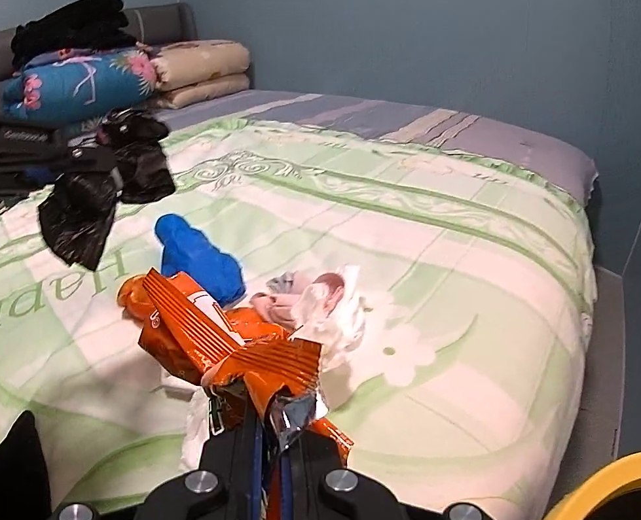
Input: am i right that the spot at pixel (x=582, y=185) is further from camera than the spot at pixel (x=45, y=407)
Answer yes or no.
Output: yes
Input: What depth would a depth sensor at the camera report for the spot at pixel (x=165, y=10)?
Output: 80.8 in
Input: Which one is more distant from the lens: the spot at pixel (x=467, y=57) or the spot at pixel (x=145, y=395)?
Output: the spot at pixel (x=467, y=57)
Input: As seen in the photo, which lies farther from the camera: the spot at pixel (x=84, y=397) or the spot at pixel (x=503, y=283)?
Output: the spot at pixel (x=503, y=283)
